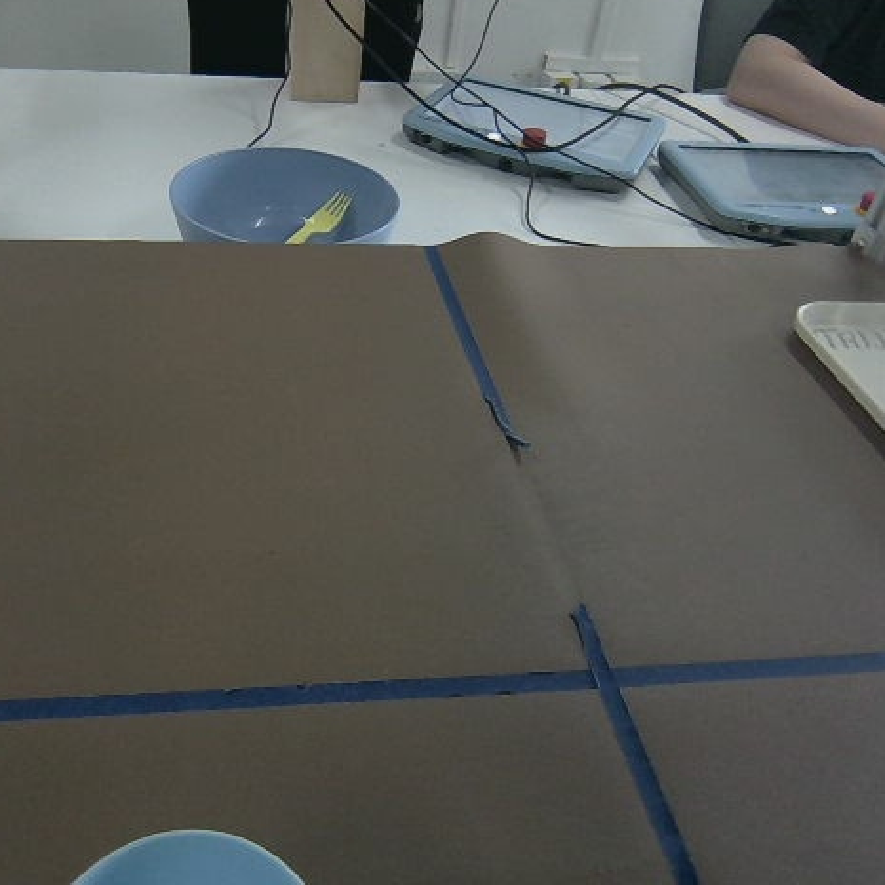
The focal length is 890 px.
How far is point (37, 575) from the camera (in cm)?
41.3
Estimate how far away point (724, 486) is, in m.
0.499
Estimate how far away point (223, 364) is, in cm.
55.1
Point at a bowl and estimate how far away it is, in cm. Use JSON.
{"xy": [238, 195], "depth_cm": 81.5}
